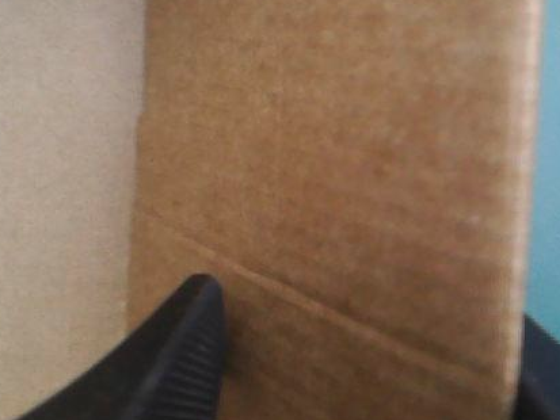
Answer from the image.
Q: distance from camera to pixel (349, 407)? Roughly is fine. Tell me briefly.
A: About 11 centimetres from the camera.
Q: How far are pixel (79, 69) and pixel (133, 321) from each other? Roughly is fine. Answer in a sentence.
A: I get 7 centimetres.
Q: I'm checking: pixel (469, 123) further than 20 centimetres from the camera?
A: Nope.
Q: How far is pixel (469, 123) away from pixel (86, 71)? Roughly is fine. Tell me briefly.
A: Approximately 13 centimetres.
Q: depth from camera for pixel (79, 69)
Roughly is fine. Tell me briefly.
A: 19 centimetres.
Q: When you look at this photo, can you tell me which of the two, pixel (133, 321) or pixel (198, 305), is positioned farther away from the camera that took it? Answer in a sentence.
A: Pixel (133, 321) is the more distant one.
